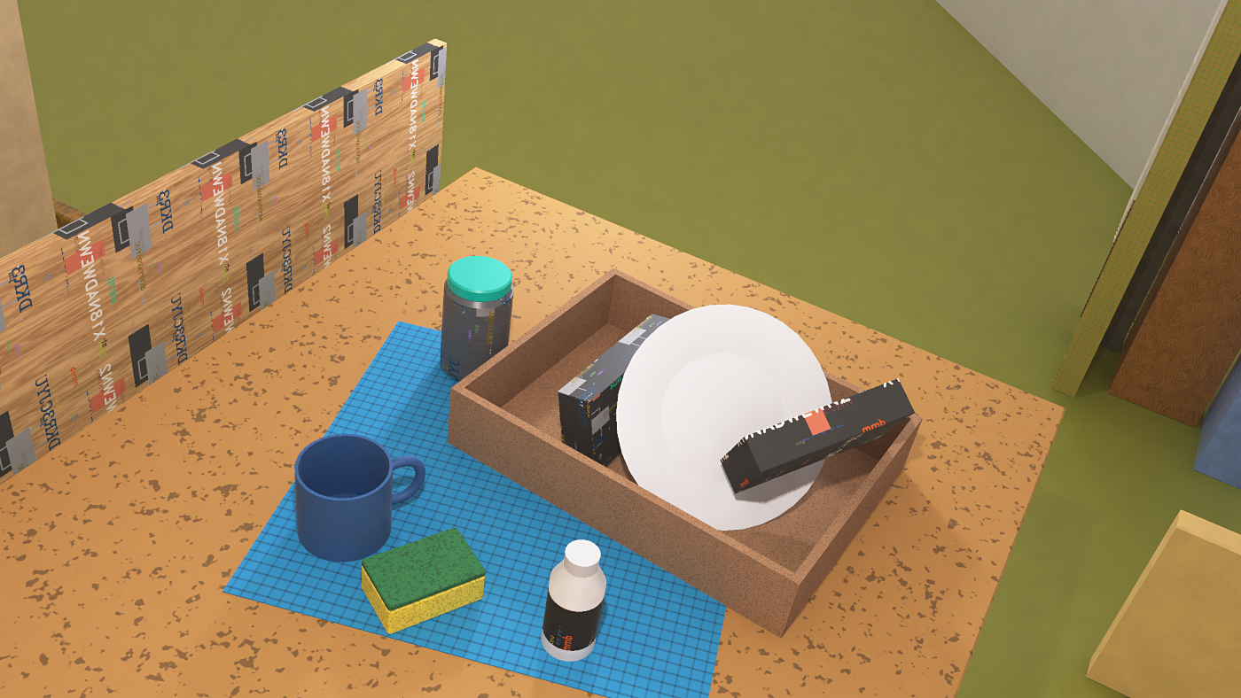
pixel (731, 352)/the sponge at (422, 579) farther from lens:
Pixel (731, 352).
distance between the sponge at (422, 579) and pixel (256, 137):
0.60m.
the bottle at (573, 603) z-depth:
1.01m.
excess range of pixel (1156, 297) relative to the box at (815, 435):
1.71m.
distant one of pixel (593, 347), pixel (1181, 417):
Pixel (1181, 417).
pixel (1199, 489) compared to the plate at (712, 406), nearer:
The plate at (712, 406).
